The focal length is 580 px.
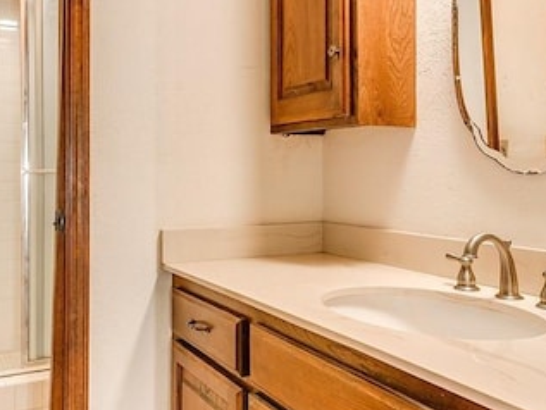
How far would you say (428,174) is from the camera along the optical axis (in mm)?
1649

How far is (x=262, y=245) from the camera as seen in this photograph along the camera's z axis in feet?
6.44

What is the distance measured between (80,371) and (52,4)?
186 centimetres

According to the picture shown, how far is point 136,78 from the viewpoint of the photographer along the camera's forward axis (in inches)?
69.4

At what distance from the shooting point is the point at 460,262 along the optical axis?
1.42m

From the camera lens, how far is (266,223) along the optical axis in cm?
200

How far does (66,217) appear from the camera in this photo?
170 centimetres

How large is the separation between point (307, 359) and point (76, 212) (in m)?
0.88

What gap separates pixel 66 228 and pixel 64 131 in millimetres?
283

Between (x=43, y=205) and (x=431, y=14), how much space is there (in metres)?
2.14

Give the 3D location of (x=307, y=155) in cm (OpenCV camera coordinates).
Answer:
(12, -18, 206)

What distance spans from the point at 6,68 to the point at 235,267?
1.97 meters

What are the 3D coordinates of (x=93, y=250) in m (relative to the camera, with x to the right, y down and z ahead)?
(-0.54, 0.13, 1.74)

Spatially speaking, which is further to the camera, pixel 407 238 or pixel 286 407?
pixel 407 238

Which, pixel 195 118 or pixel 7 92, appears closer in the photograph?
pixel 195 118

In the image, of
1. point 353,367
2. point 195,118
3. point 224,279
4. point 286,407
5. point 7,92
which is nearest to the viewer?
point 353,367

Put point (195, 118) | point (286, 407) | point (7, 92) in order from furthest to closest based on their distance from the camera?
point (7, 92), point (195, 118), point (286, 407)

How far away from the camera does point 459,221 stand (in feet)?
5.13

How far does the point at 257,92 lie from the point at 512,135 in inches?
34.0

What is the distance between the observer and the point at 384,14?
1601 millimetres

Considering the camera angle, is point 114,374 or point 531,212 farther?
point 114,374

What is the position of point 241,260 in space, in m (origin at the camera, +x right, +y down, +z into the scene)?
(-0.10, 0.17, 1.88)

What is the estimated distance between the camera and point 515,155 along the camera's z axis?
1.39 meters
